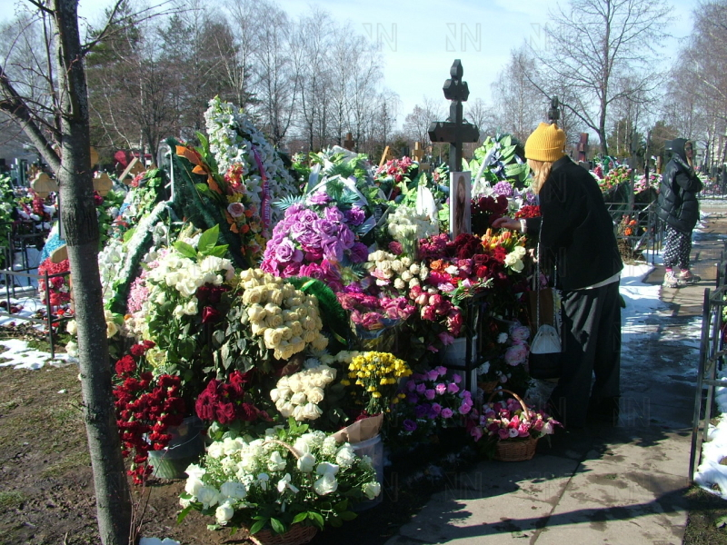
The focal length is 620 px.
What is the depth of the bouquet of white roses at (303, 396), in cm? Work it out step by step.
Endpoints: (277, 409), (335, 369)
Actual span ≈ 35.8 cm
Apparent span = √((335 - 277)² + (409 - 369)²) = 70 px
Distance from the camera = focal length · actual span / apparent span = 620 · 35.8 / 70 = 317.1 cm
